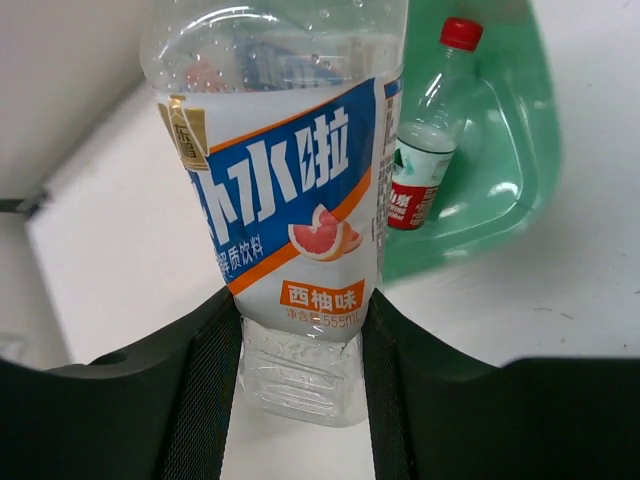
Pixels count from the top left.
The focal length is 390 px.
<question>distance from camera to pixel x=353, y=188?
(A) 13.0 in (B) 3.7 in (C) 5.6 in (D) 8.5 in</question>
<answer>B</answer>
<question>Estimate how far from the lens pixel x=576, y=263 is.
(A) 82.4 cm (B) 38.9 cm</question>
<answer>B</answer>
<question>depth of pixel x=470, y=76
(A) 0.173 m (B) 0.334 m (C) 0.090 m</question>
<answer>B</answer>
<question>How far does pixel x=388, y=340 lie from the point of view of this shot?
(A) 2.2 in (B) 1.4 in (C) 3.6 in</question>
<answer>C</answer>
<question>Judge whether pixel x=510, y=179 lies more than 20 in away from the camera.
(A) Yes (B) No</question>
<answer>B</answer>
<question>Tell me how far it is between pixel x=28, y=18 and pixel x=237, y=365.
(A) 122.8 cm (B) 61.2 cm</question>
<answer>B</answer>
